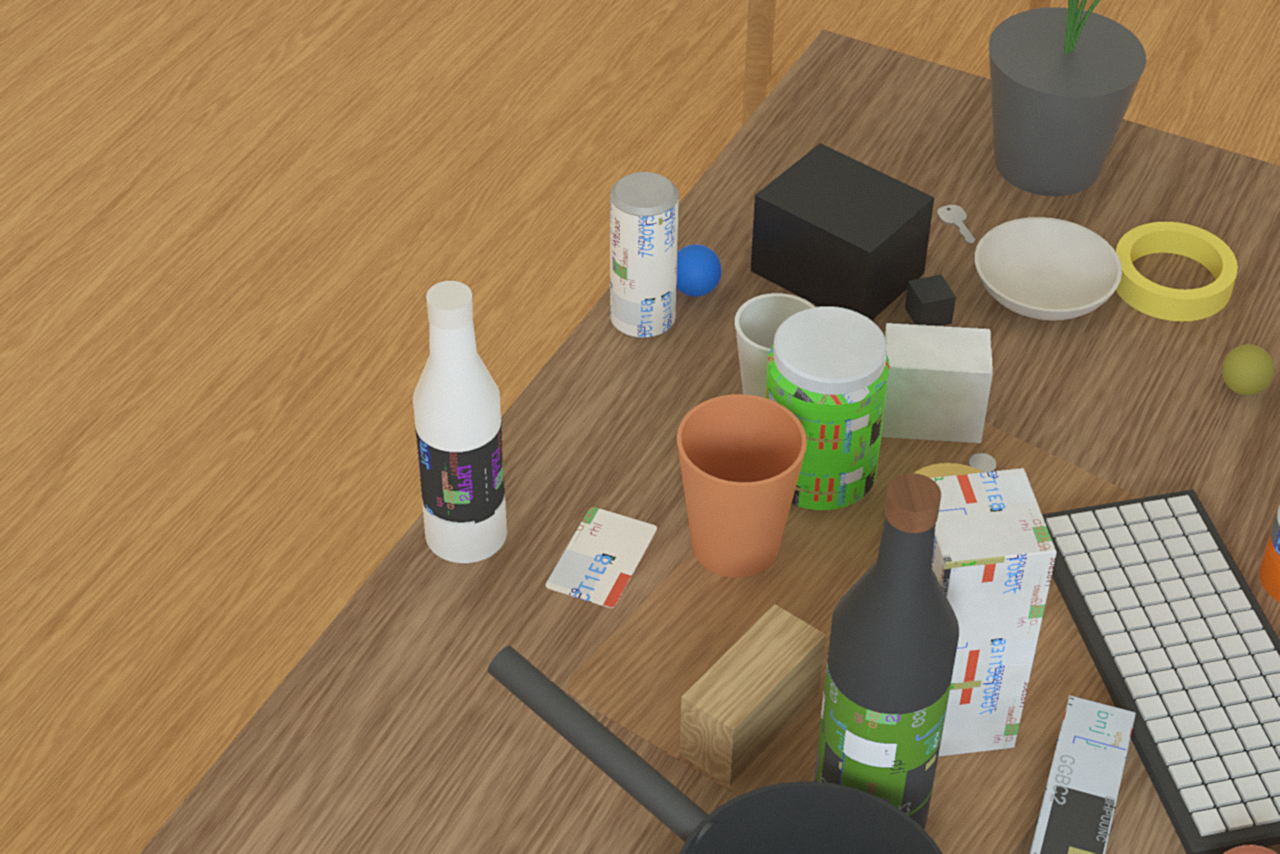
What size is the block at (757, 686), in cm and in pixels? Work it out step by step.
Real span ~ 12.0 cm
Opposite edges: (689, 759), (813, 628)
Apparent span = sqrt((813 - 689)**2 + (759 - 628)**2) = 180 px
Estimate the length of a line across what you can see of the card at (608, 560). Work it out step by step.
Real span ~ 5.3 cm
Opposite edges: (571, 540), (632, 573)
Apparent span = sqrt((632 - 571)**2 + (573 - 540)**2) = 69 px
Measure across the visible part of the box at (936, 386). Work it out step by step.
Real span ~ 8.7 cm
Opposite edges: (934, 439), (940, 327)
Apparent span = sqrt((940 - 934)**2 + (439 - 327)**2) = 112 px
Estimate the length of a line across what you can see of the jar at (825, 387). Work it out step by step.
Real span ~ 15.1 cm
Opposite edges: (811, 508), (835, 307)
Apparent span = sqrt((835 - 811)**2 + (508 - 307)**2) = 202 px
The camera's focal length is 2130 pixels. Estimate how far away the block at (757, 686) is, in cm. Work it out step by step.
Distance from the camera = focal length * real span / apparent span = 2130 * 12.0 / 180 = 142.0 cm
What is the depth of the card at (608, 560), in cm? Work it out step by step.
Distance from the camera = focal length * real span / apparent span = 2130 * 5.3 / 69 = 163.6 cm
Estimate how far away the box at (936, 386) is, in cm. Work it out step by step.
Distance from the camera = focal length * real span / apparent span = 2130 * 8.7 / 112 = 165.5 cm
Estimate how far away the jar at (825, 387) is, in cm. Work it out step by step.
Distance from the camera = focal length * real span / apparent span = 2130 * 15.1 / 202 = 159.2 cm
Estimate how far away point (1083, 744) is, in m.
1.389
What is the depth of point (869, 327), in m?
1.536
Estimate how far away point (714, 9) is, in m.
3.216
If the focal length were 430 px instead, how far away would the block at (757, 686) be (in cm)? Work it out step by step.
Distance from the camera = focal length * real span / apparent span = 430 * 12.0 / 180 = 28.7 cm
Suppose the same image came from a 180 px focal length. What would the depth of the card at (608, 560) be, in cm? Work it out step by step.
Distance from the camera = focal length * real span / apparent span = 180 * 5.3 / 69 = 13.8 cm
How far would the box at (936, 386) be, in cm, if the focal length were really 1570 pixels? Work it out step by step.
Distance from the camera = focal length * real span / apparent span = 1570 * 8.7 / 112 = 122.0 cm
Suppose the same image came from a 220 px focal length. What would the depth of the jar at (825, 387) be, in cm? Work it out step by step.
Distance from the camera = focal length * real span / apparent span = 220 * 15.1 / 202 = 16.4 cm
